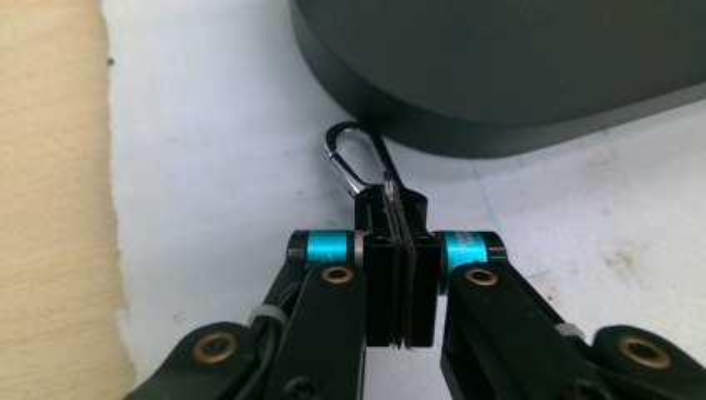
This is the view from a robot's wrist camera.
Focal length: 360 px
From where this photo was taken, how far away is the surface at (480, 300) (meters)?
It's about 0.066 m away.
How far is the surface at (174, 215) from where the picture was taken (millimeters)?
The surface at (174, 215) sits about 131 mm away.
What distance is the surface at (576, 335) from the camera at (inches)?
Somewhere near 2.5 in.
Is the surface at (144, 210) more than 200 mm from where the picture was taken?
No
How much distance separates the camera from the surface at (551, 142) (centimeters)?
14.3 cm.
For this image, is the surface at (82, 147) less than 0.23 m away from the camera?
Yes
